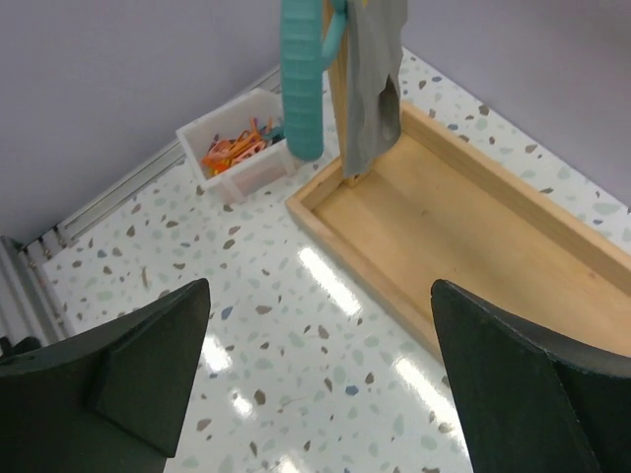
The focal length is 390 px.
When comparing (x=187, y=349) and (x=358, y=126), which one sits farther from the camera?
(x=358, y=126)

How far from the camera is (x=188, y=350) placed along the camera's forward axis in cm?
12.6

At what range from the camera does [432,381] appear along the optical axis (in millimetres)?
474

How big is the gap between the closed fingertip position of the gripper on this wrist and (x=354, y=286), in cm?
38.6

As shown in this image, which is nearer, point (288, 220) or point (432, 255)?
point (432, 255)

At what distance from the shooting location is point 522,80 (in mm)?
531

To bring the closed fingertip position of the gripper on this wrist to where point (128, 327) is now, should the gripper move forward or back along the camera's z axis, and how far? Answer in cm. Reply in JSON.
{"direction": "back", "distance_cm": 5.5}

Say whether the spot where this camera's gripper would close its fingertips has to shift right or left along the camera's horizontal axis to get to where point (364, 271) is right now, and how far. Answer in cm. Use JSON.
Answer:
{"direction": "right", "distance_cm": 5.2}

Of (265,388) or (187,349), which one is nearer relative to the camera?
(187,349)

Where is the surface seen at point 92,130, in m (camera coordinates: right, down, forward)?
(-0.363, -0.176, 0.603)

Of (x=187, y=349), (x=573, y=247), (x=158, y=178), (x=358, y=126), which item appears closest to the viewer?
(x=187, y=349)

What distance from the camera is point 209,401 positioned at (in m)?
0.50

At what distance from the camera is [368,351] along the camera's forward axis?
0.50m

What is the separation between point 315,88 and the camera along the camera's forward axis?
0.14 metres

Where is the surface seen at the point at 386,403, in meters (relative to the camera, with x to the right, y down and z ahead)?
(0.078, 0.197, 0.472)

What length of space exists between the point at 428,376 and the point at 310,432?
160mm

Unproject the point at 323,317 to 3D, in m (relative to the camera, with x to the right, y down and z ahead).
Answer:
(0.001, 0.101, 0.521)

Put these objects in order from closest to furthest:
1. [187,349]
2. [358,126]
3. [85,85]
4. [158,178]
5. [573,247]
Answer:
1. [187,349]
2. [358,126]
3. [573,247]
4. [85,85]
5. [158,178]

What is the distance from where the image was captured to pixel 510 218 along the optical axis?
52.9 centimetres

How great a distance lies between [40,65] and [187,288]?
1.793ft

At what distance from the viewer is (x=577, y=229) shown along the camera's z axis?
0.47 metres

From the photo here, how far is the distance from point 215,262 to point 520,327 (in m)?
0.52

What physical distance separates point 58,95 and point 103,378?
609 millimetres

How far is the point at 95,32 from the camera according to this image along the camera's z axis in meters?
0.51

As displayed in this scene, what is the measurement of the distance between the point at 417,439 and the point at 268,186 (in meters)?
0.41

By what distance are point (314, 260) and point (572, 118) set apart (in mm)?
393

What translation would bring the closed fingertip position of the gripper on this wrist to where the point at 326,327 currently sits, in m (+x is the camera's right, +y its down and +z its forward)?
(0.006, 0.095, 0.367)
